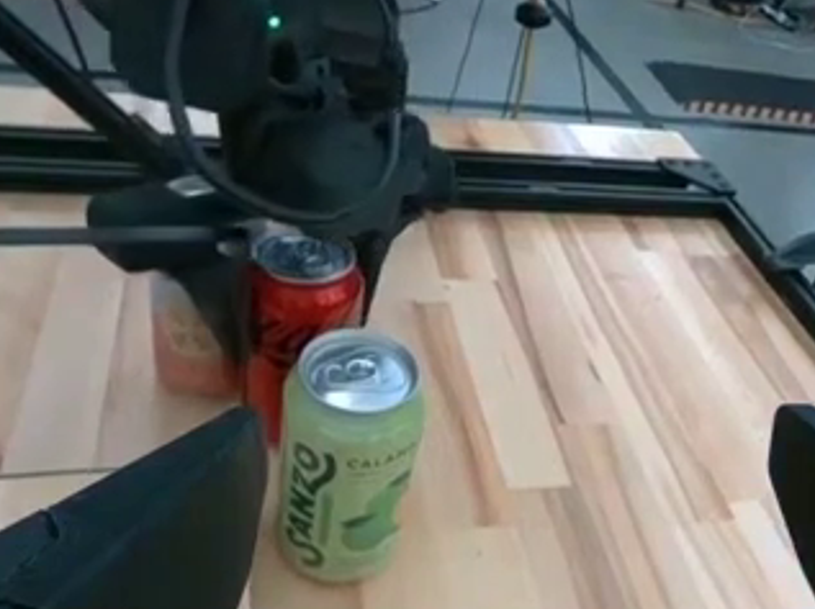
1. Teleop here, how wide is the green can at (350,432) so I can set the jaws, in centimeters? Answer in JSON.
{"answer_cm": 6.0}
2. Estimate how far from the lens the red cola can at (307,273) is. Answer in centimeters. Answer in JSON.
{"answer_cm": 42.7}
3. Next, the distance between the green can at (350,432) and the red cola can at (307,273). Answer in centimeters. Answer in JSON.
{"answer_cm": 10.3}
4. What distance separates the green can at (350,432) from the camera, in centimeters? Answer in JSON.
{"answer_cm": 35.8}
